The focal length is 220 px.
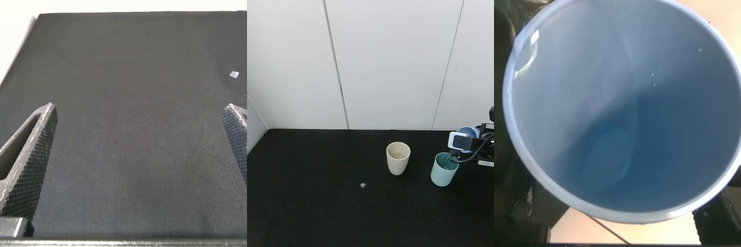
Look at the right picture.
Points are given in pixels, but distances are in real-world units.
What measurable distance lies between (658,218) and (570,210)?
0.435 meters

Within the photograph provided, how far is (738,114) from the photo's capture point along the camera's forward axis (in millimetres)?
85

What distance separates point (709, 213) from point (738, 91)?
0.046 meters

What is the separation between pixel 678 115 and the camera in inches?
4.51

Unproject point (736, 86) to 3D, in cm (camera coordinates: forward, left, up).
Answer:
(8.7, -4.4, 1.4)

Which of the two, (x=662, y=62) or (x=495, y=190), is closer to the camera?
(x=495, y=190)

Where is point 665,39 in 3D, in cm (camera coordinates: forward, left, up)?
(10.2, -2.1, 3.7)

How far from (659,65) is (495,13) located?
6.81 inches

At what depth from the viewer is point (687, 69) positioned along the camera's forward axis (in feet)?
0.342

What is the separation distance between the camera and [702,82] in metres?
0.100

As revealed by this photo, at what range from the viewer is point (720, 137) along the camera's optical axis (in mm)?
89

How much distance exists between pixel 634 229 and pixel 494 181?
395mm

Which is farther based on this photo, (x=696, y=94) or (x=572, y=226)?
(x=572, y=226)

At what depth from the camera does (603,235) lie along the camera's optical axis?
42.1 centimetres

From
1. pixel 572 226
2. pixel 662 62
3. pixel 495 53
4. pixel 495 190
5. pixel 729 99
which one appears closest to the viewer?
pixel 495 190

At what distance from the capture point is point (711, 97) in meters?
0.098

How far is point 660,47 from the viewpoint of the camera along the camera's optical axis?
106 mm

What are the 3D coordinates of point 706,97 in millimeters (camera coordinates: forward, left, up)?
(100, -38, 11)

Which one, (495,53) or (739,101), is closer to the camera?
(739,101)

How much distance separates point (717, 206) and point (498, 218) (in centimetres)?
7.1

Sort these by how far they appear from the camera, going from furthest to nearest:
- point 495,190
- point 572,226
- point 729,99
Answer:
point 572,226
point 729,99
point 495,190

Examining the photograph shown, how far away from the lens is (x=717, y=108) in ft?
0.311
